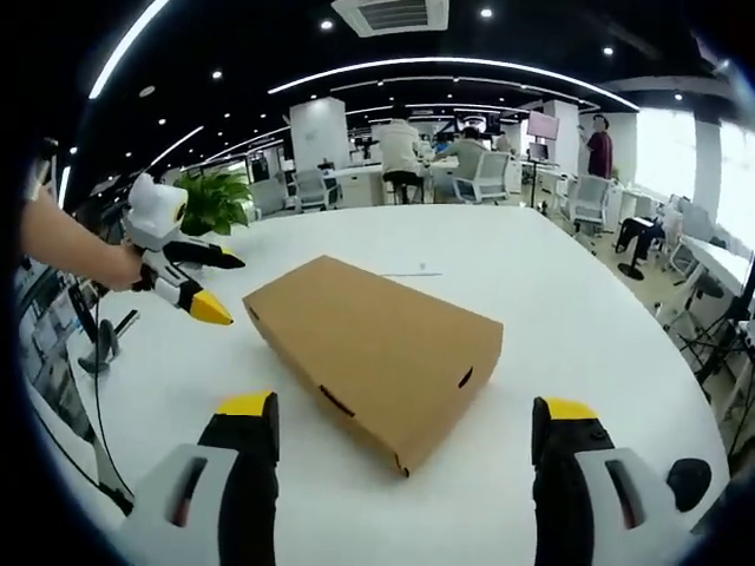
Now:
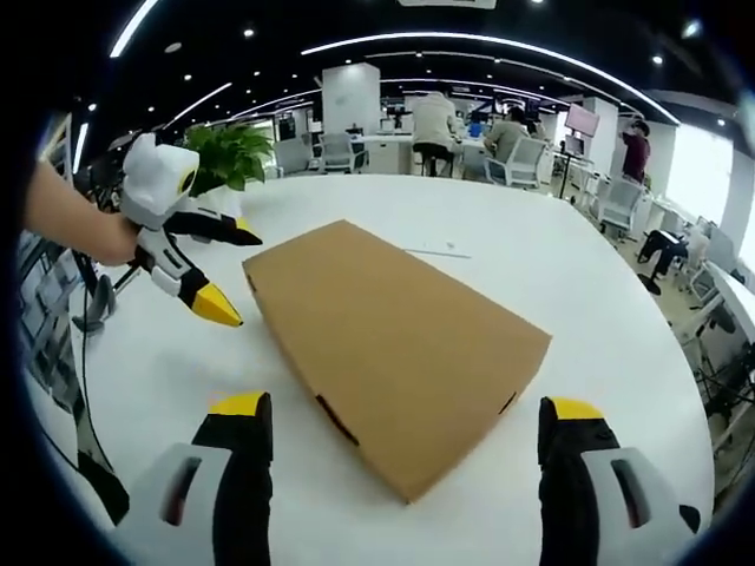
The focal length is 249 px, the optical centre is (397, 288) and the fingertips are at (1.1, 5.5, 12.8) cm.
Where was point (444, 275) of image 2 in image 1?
[413, 290]
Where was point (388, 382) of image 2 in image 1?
[373, 371]
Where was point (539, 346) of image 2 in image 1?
[496, 334]
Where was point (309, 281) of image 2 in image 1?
[303, 307]
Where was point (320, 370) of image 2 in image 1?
[320, 368]
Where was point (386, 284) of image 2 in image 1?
[365, 303]
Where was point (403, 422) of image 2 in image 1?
[386, 396]
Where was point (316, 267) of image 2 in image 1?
[307, 296]
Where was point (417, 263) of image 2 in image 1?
[390, 284]
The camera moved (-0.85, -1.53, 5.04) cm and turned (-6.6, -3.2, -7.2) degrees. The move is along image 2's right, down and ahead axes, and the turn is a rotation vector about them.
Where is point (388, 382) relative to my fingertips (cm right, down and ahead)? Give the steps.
Match in image 1: (373, 371)
Lens distortion: small
Corrected for the turn = (373, 371) rotated by (6.6, 3.2, 7.2) degrees = (379, 337)
Parallax in y = 337 - 382 = -45 px
Pixels from centre = 337 - 288 = 49 px
Depth = (focal length * move down - pixels from centre * move ahead) / parallax = (249 * (-1.53) - 49 * 5.04) / (-45) = (-380.97 - 246.96) / (-45) = -627.93 / (-45) = 14.0 cm
Right of the camera: about -0.5 cm
Down from the camera: about 5.6 cm
From the fingertips = (right, down, depth) - fingertips = (-0.5, 5.6, 14.0) - (1.1, 5.5, 12.8) = (-1.6, 0.1, 1.2) cm
Between the fingers? maybe
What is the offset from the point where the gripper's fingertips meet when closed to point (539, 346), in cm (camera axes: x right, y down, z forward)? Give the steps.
Match in image 1: (496, 334)
Lens distortion: too large to triangulate
Depth by eye: about 15.9 cm
Right of the camera: about 10.5 cm
Down from the camera: about 4.3 cm
From the fingertips = (right, down, depth) - fingertips = (10.5, 4.3, 15.9) - (1.1, 5.5, 12.8) = (9.4, -1.2, 3.1) cm
Between the fingers? no
